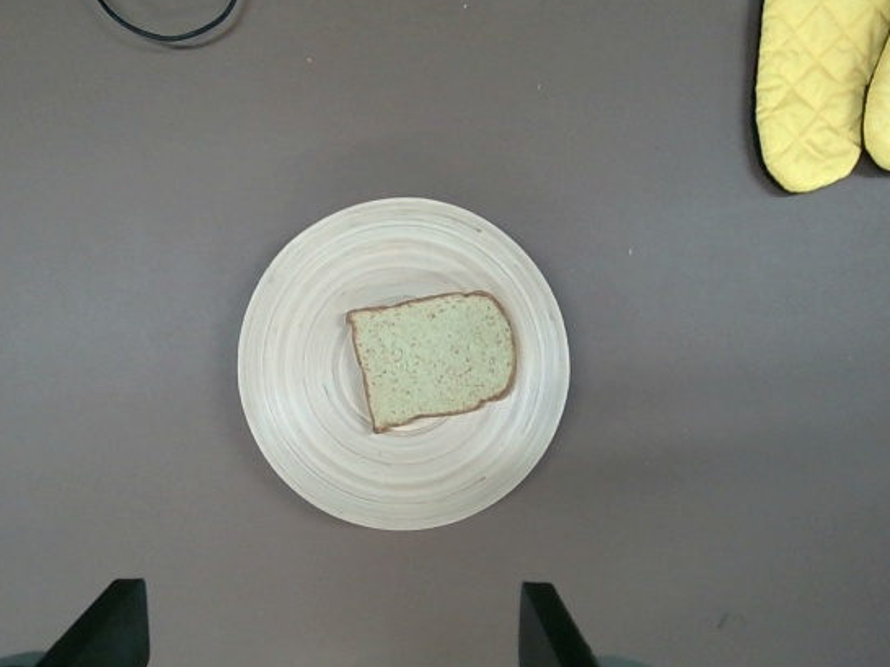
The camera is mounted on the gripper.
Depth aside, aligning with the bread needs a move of 0.068 m to the right and 0.047 m up.
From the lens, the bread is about 0.592 m away.
